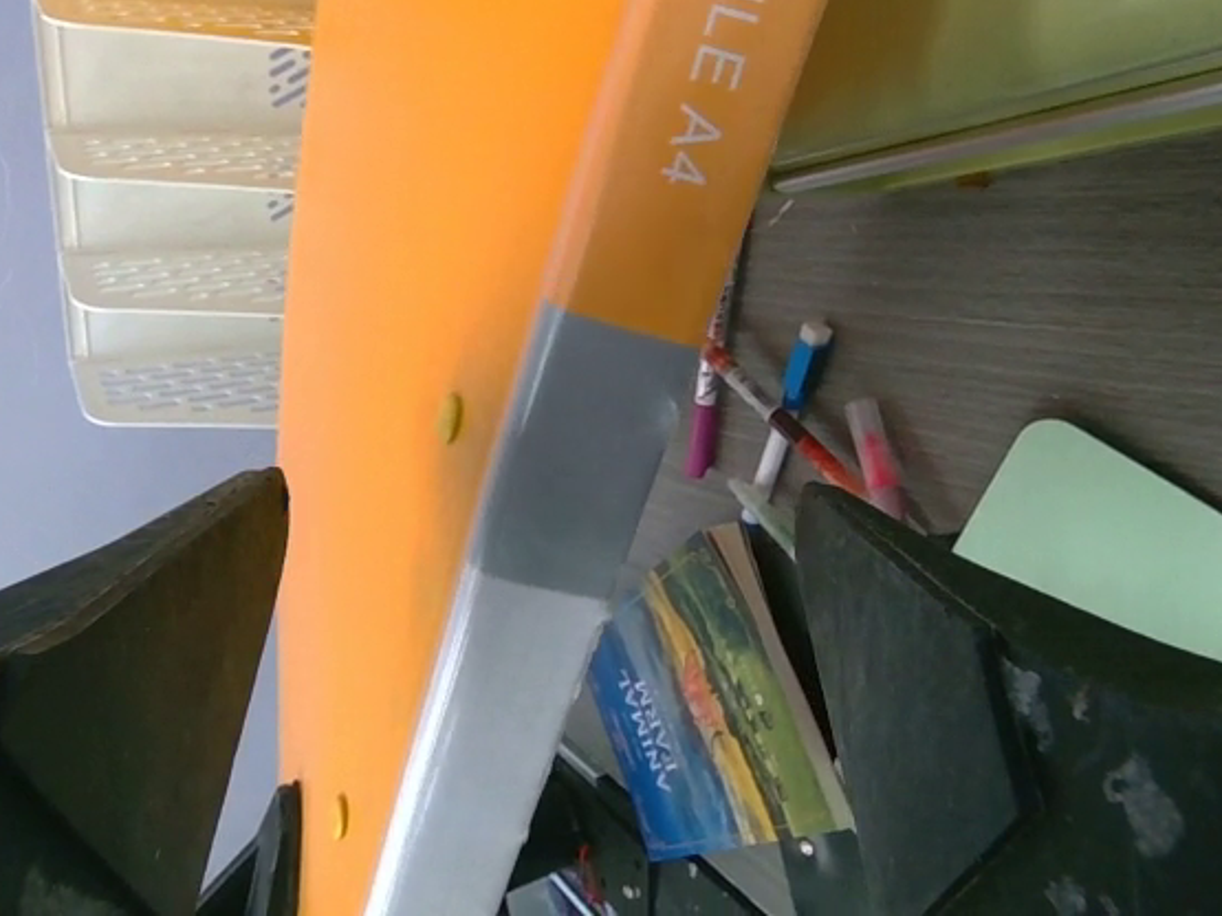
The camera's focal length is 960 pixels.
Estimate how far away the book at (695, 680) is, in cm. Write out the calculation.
Real size ≈ 14.7 cm
Endpoints: (656, 566), (753, 845)
Size in the image = sqrt((753 - 656)^2 + (845 - 566)^2) = 295 px
Depth = focal length * real size / size in the image = 960 * 14.7 / 295 = 47.8 cm
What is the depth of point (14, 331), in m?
0.724
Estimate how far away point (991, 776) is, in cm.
8.4
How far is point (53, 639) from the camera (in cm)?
8.3
